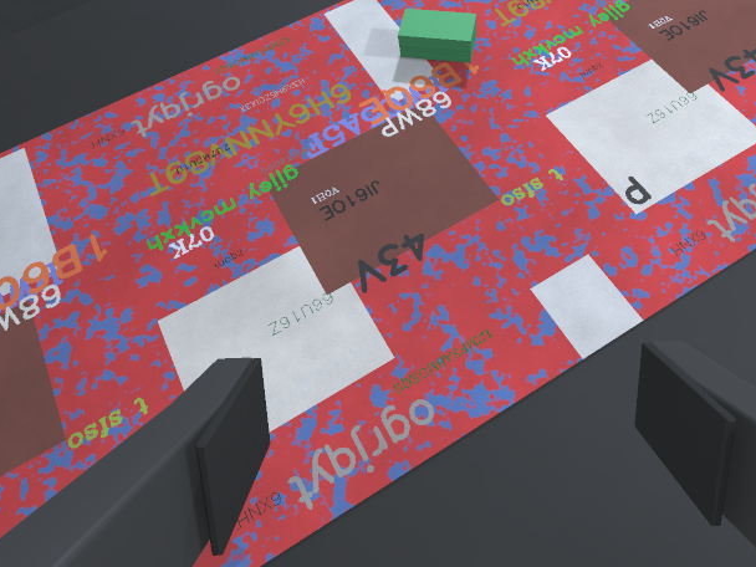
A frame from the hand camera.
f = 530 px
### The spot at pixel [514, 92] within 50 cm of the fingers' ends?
yes

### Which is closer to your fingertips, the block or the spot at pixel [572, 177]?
spot at pixel [572, 177]

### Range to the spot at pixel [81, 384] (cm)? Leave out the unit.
23.7

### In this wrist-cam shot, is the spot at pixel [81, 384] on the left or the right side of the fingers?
left

